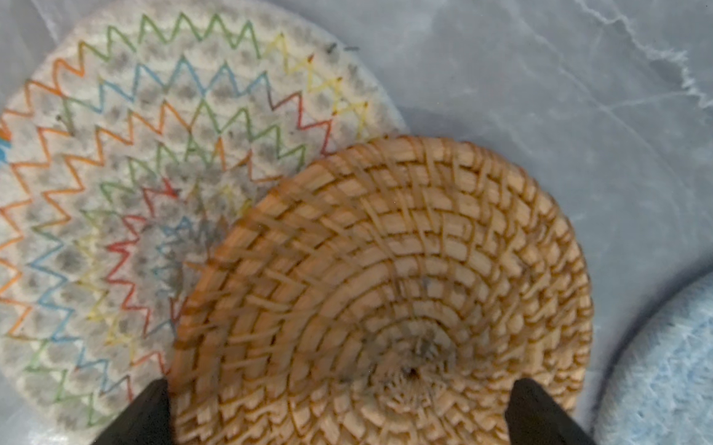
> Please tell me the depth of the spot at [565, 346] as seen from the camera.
The camera sees the spot at [565, 346] at a depth of 11.3 cm.
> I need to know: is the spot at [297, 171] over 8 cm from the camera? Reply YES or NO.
YES
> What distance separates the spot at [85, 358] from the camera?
The camera is separated from the spot at [85, 358] by 9.8 cm.
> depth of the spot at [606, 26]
The camera is separated from the spot at [606, 26] by 10.4 cm.
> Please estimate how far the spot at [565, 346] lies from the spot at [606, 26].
The real-world distance between the spot at [565, 346] and the spot at [606, 26] is approximately 7.9 cm.
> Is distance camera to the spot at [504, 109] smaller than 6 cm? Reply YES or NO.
NO
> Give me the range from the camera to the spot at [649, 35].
From the viewpoint of this photo, the spot at [649, 35] is 10.7 cm away.
